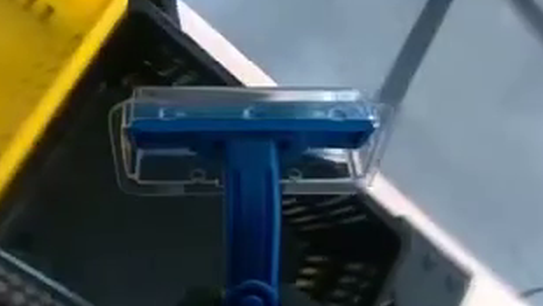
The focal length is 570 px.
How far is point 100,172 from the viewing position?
22.9 cm

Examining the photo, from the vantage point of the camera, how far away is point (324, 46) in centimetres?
136.6

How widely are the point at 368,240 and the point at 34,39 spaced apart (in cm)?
15.6

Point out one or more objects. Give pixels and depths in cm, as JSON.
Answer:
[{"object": "black bin", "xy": [148, 271], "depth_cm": 23.5}, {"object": "slim blue plastic razor", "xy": [240, 243], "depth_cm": 9.3}]

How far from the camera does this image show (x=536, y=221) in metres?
1.709

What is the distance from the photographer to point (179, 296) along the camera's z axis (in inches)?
9.48

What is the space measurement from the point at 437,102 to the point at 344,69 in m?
0.302

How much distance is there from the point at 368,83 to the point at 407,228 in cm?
121.6

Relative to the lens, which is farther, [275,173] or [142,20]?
[142,20]

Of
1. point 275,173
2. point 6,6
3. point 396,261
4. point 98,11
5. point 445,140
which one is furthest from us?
point 445,140

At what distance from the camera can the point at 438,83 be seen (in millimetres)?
1553

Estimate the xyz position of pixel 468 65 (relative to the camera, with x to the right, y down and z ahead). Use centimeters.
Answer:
(51.6, -22.8, 162.2)

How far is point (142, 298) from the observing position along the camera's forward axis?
233 millimetres

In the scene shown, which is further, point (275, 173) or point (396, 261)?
point (396, 261)

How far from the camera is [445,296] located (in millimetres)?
264

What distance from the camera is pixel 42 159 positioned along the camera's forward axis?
21.1 cm

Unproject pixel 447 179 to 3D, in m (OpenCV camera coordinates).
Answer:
(0.445, 0.072, 1.530)

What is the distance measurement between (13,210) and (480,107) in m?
1.574
